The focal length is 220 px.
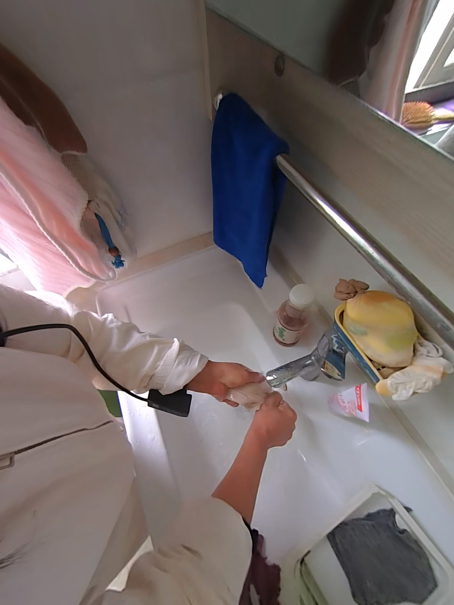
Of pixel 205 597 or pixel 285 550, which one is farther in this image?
pixel 285 550

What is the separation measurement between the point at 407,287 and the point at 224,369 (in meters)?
0.289

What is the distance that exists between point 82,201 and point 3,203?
0.345 ft

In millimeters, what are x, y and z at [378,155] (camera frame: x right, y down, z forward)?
(159, -152, 244)

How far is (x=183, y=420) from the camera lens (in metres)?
0.539

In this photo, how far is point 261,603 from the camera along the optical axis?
1.038 ft

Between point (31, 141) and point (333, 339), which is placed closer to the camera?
point (31, 141)

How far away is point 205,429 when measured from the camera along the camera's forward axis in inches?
20.89

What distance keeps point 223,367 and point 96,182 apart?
1.220ft

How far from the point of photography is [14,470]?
13.1 centimetres

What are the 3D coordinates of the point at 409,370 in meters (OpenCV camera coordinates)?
(0.218, 0.083, 0.264)

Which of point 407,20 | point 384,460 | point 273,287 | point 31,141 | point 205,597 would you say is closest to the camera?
point 205,597

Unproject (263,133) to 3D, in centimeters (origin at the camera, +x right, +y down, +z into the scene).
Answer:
(4.5, -20.7, 29.0)

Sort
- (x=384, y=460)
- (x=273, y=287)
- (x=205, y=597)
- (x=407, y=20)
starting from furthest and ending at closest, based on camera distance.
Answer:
(x=273, y=287)
(x=384, y=460)
(x=407, y=20)
(x=205, y=597)

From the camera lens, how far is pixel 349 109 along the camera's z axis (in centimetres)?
24.7

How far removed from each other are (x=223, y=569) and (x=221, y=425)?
0.315 metres

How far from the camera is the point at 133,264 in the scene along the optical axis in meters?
0.584

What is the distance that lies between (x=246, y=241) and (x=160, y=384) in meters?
0.298

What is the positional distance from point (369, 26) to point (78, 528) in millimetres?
678

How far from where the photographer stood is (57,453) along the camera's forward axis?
0.163m

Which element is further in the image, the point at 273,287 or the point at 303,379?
the point at 273,287

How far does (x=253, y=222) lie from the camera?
0.394 metres

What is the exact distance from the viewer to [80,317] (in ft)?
1.021
